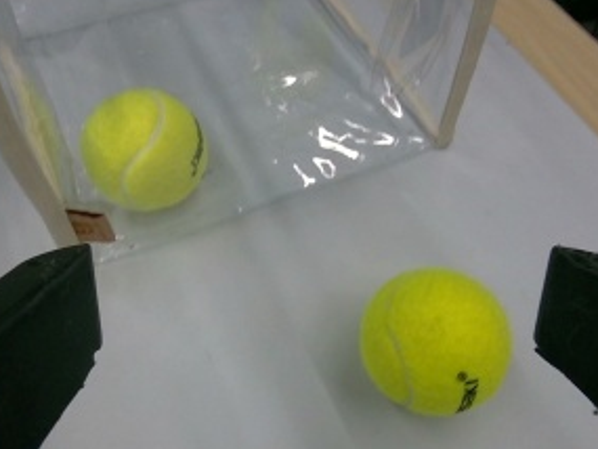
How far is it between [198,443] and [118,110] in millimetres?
167

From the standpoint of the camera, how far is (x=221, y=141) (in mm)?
299

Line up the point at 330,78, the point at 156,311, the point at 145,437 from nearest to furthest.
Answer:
the point at 145,437 → the point at 156,311 → the point at 330,78

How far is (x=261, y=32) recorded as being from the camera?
1.158ft

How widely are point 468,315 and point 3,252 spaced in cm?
24.6

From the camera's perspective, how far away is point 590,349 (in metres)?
0.081

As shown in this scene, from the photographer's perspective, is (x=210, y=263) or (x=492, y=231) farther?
(x=492, y=231)

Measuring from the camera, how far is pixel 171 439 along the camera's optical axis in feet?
0.699

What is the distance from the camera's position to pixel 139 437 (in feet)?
0.696

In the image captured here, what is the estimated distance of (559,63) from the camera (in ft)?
1.277

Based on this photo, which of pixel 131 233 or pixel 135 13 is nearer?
pixel 131 233

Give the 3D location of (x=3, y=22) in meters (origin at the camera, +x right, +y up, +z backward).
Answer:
(-0.217, 0.148, -0.324)

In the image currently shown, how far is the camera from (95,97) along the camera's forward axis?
1.017 ft

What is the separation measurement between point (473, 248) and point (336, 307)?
0.301 feet

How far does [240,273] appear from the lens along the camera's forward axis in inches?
10.07

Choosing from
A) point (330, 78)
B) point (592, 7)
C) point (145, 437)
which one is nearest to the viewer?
point (145, 437)

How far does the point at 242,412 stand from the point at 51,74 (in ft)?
0.875

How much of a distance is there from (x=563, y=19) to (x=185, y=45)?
334mm

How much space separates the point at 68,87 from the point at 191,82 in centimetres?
8.6

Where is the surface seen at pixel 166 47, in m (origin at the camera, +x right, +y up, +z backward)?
(-0.099, 0.133, -0.338)

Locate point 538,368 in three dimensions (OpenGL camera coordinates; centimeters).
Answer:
(12.6, -7.6, -24.4)

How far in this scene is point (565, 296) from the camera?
8.5cm

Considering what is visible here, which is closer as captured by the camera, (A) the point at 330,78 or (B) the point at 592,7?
(A) the point at 330,78
